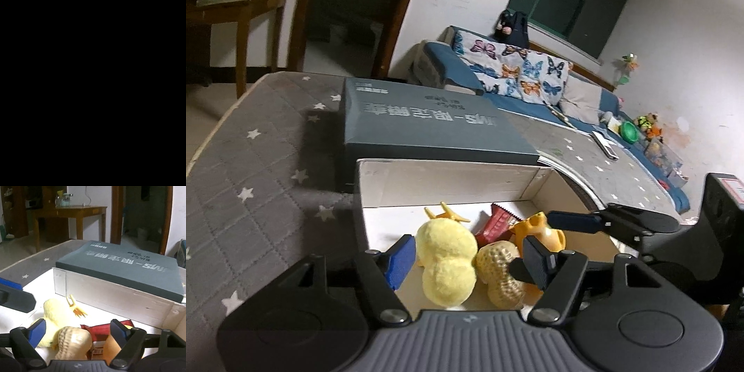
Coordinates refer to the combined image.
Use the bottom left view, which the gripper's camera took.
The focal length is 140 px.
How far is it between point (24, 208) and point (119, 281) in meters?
3.77

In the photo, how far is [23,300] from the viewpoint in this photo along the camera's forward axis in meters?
0.12

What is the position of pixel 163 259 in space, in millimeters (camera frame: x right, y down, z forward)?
(187, -51, 343)

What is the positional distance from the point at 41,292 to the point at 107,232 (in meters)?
2.07

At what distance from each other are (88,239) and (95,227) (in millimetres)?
263

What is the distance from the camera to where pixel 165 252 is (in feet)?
6.06

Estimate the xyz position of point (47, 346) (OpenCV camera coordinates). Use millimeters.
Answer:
(-61, 93, 173)

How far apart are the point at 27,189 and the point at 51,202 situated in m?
1.45

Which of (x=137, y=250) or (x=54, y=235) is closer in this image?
(x=137, y=250)

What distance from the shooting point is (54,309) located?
192 mm

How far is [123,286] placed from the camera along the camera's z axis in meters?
0.23

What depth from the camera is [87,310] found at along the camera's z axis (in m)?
0.27

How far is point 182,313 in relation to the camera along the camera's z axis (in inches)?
7.87

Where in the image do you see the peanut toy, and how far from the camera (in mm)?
(74, 343), 153 mm

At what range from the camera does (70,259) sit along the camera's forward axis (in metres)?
0.31

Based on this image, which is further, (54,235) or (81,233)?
(54,235)

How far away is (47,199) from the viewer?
243.2 cm

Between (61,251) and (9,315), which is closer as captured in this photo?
(9,315)
